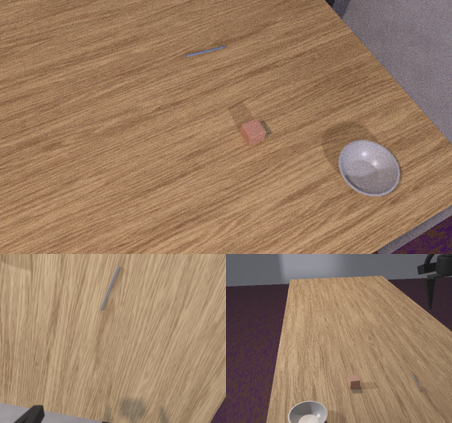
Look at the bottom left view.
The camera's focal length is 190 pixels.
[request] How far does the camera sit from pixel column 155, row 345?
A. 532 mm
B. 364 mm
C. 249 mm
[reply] B
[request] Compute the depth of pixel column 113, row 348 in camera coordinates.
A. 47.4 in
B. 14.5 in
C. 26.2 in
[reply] B
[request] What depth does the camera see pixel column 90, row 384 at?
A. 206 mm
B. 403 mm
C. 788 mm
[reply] B
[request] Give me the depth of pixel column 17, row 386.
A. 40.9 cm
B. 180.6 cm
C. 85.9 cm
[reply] A
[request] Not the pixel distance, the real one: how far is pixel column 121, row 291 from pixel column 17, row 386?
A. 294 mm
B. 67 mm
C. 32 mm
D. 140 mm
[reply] A
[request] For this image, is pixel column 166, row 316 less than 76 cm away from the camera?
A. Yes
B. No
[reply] A
